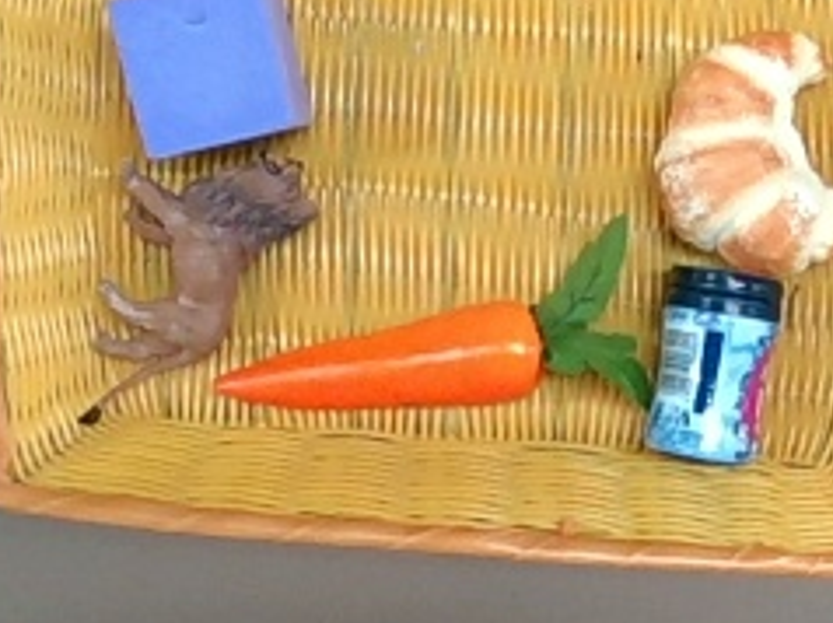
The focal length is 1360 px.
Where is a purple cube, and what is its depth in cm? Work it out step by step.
Location: (204, 43)
Opposite edges: (128, 80), (291, 42)
Apparent size = sqrt((291 - 128)^2 + (80 - 42)^2) = 167 px
Real size: about 6.5 cm
Distance = focal length * real size / apparent size = 1360 * 6.5 / 167 = 52.9 cm
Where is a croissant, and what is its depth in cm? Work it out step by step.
Location: (750, 201)
Opposite edges: (713, 52), (797, 270)
Apparent size = sqrt((797 - 713)^2 + (270 - 52)^2) = 234 px
Real size: about 9.6 cm
Distance = focal length * real size / apparent size = 1360 * 9.6 / 234 = 55.8 cm
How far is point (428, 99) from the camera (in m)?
0.583
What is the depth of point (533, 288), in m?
0.593
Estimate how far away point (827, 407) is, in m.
0.601
